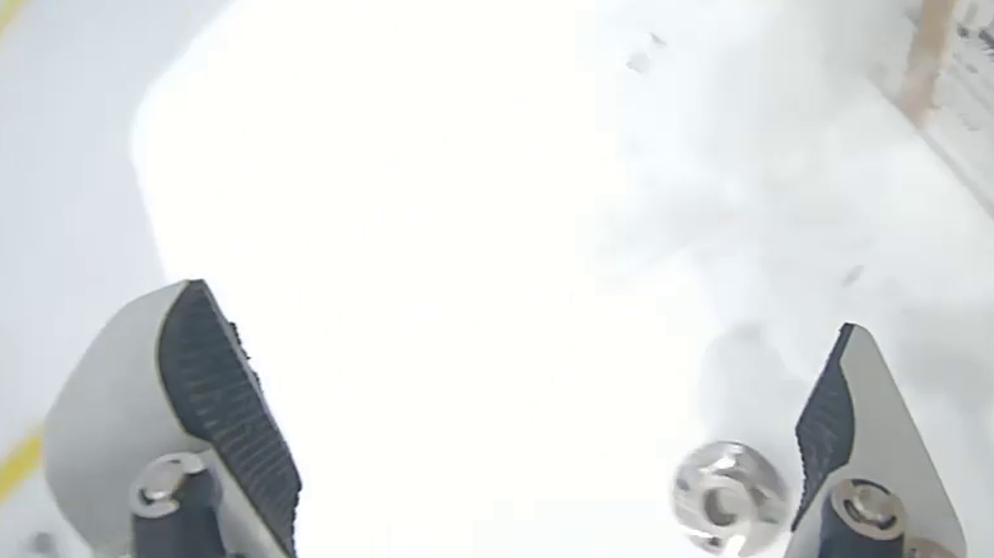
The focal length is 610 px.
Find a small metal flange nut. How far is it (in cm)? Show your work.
Position in the image: (725, 501)
Endpoints: (687, 457), (772, 542)
Span in pixels = √((772 - 687)² + (542 - 457)²) = 120 px
Actual span ≈ 5.6 cm
Depth = focal length × actual span / span in pixels = 610 × 5.6 / 120 = 28.5 cm
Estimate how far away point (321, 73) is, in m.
0.45
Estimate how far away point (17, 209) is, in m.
1.74
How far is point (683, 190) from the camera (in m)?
0.33
